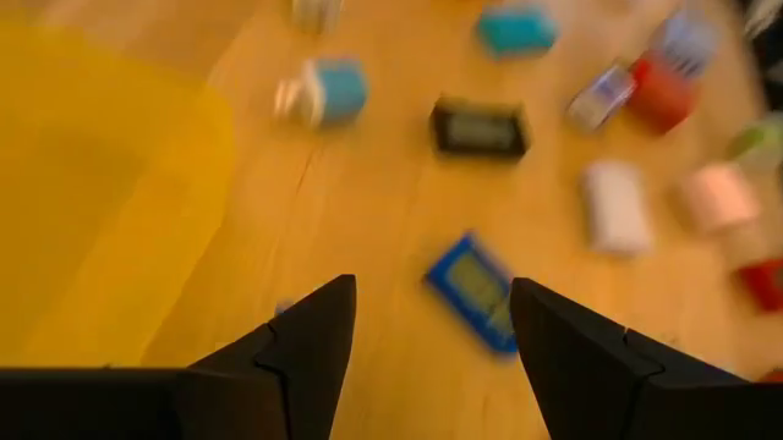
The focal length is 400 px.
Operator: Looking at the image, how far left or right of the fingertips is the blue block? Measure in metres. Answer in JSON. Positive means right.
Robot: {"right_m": 0.032}
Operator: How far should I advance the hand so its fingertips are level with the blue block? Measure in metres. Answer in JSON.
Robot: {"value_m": 0.090}
